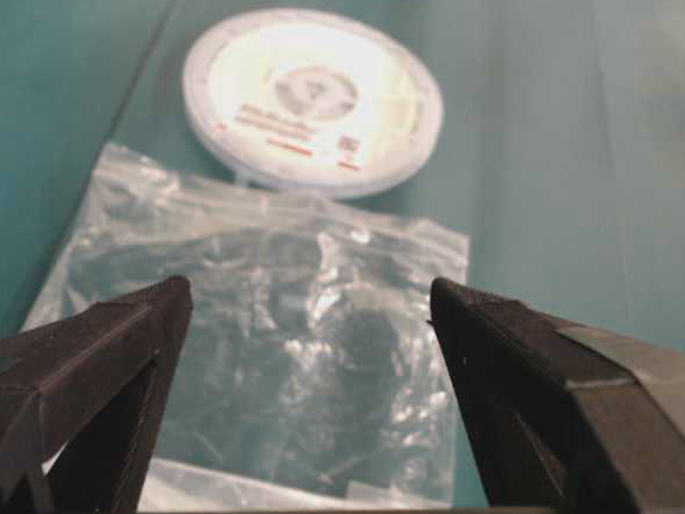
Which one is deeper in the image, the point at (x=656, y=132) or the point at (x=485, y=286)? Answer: the point at (x=656, y=132)
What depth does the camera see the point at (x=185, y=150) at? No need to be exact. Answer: 44cm
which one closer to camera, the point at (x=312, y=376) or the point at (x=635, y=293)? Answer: the point at (x=312, y=376)
